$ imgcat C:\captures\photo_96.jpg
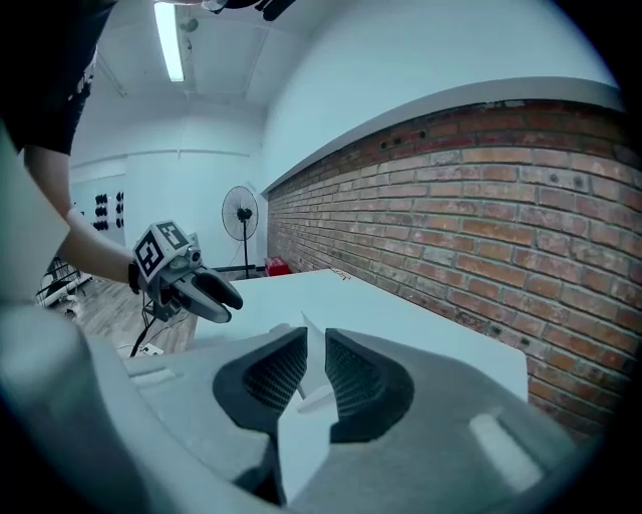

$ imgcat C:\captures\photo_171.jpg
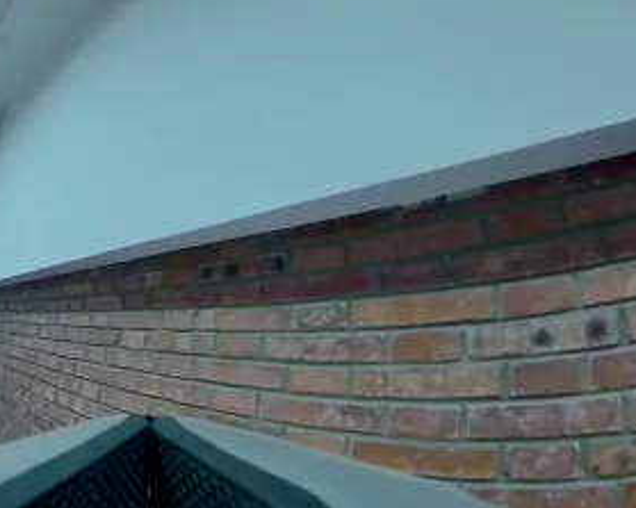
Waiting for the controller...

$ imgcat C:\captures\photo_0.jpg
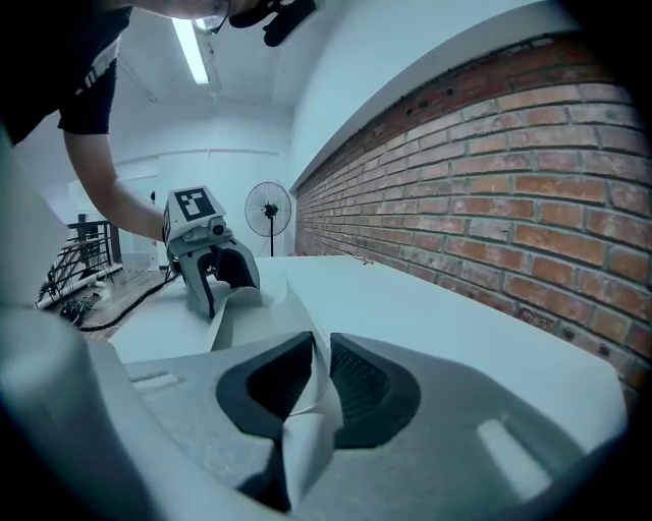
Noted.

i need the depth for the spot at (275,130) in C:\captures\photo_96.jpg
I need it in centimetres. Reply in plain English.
The estimated depth of the spot at (275,130) in C:\captures\photo_96.jpg from the camera is 157.6 cm.
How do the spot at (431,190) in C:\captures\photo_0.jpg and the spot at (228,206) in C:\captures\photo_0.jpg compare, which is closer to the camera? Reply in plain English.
Out of the spot at (431,190) in C:\captures\photo_0.jpg and the spot at (228,206) in C:\captures\photo_0.jpg, closest to the camera is the spot at (431,190) in C:\captures\photo_0.jpg.
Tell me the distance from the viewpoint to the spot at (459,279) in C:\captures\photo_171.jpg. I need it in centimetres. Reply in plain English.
The photo places the spot at (459,279) in C:\captures\photo_171.jpg at a depth of 60.1 cm.
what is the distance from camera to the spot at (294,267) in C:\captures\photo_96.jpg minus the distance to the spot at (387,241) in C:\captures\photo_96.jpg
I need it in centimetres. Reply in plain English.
Measured from the camera, the spot at (294,267) in C:\captures\photo_96.jpg sits behind the spot at (387,241) in C:\captures\photo_96.jpg by 97.1 cm.
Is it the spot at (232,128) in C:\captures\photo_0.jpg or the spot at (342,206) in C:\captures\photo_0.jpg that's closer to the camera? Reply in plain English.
Comparing the spot at (232,128) in C:\captures\photo_0.jpg with the spot at (342,206) in C:\captures\photo_0.jpg, the nearer to the camera is the spot at (342,206) in C:\captures\photo_0.jpg.
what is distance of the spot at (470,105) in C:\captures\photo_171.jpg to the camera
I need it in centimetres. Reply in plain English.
The scene depth at the spot at (470,105) in C:\captures\photo_171.jpg is 51.4 cm.
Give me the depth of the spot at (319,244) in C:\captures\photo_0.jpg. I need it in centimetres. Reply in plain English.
The camera sees the spot at (319,244) in C:\captures\photo_0.jpg at a depth of 157.5 cm.
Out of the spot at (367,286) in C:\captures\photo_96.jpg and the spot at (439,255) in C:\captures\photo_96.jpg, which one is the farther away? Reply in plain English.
Seen from the camera, of the spot at (367,286) in C:\captures\photo_96.jpg and the spot at (439,255) in C:\captures\photo_96.jpg the further one is the spot at (367,286) in C:\captures\photo_96.jpg.
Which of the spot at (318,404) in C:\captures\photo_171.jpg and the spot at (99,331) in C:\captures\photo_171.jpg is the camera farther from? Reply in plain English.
Between the spot at (99,331) in C:\captures\photo_171.jpg and the spot at (318,404) in C:\captures\photo_171.jpg, the one that lies farther from the camera is the spot at (99,331) in C:\captures\photo_171.jpg.
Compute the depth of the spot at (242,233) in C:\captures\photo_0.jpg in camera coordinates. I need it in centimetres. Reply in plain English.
Seen from the camera, the spot at (242,233) in C:\captures\photo_0.jpg lies at a depth of 250.2 cm.
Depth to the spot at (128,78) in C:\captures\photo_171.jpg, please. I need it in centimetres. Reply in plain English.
Along the camera's viewing axis, the spot at (128,78) in C:\captures\photo_171.jpg is 98.0 cm out.
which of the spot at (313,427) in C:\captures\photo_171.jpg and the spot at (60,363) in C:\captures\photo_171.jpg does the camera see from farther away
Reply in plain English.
Measured from the camera, the farther of the spot at (313,427) in C:\captures\photo_171.jpg and the spot at (60,363) in C:\captures\photo_171.jpg is the spot at (60,363) in C:\captures\photo_171.jpg.
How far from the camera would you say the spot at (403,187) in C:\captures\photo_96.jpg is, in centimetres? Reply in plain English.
The scene depth at the spot at (403,187) in C:\captures\photo_96.jpg is 55.5 cm.
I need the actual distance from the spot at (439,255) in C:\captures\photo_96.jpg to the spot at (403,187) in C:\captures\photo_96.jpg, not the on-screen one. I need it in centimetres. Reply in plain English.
Measured in 3D, the distance from the spot at (439,255) in C:\captures\photo_96.jpg to the spot at (403,187) in C:\captures\photo_96.jpg is 31.1 cm.
